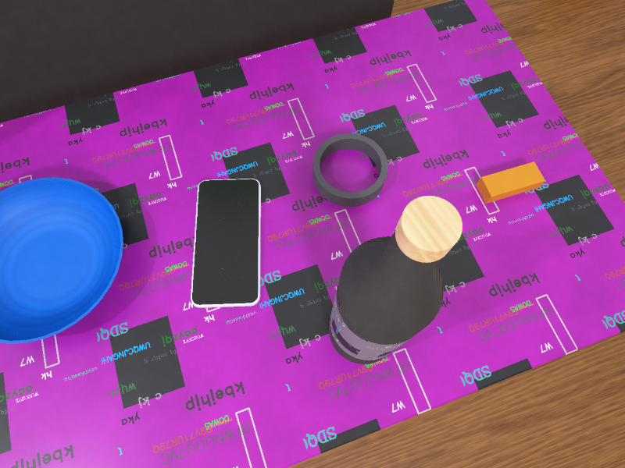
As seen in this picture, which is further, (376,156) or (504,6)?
(504,6)

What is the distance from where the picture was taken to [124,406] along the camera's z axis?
18.45 inches

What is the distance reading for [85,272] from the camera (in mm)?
518

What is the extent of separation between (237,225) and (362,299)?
10.67 inches

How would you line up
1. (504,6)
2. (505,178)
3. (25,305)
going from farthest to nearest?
(504,6) → (505,178) → (25,305)

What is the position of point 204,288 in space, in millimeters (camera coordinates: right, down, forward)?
(-122, 61, 508)

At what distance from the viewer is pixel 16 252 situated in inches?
20.70

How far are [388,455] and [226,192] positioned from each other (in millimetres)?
1002

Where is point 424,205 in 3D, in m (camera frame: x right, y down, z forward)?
(0.056, -0.014, 0.225)

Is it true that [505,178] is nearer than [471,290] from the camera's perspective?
No

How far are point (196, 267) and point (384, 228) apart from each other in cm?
22.8

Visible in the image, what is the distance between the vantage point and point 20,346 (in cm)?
49.0

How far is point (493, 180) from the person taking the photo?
0.550m

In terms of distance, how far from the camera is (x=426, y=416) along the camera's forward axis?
1274mm

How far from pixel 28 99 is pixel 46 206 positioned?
0.492 m

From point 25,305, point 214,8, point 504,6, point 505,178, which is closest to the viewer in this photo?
point 25,305

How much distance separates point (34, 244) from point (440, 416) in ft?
3.720

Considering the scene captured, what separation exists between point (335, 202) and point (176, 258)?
0.202 meters

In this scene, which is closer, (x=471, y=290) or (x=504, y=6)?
(x=471, y=290)

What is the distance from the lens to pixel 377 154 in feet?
1.830

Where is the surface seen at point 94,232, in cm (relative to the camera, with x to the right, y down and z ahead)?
(-25.7, -0.1, 53.2)

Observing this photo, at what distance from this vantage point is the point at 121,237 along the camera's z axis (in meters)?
0.494

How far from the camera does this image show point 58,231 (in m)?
0.536
